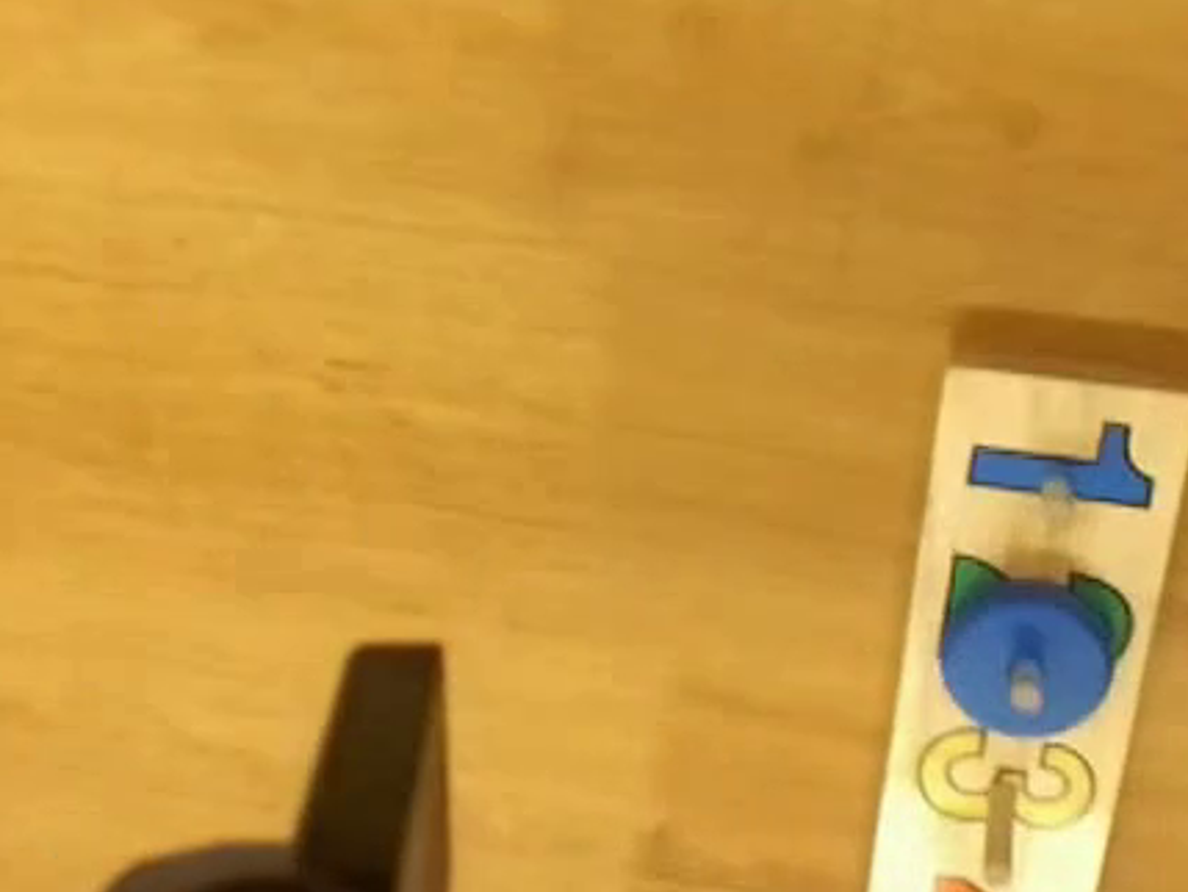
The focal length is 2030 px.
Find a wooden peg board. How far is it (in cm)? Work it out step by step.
Position in the image: (1034, 430)
Edge pixels: (895, 721), (1126, 762)
Apparent size = √((1126 − 895)² + (762 − 721)²) = 235 px
True size ≈ 5.4 cm
Distance from the camera = focal length × true size ÷ apparent size = 2030 × 5.4 ÷ 235 = 46.6 cm
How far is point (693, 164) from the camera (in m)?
0.432
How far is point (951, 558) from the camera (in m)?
0.454
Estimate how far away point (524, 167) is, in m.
0.440
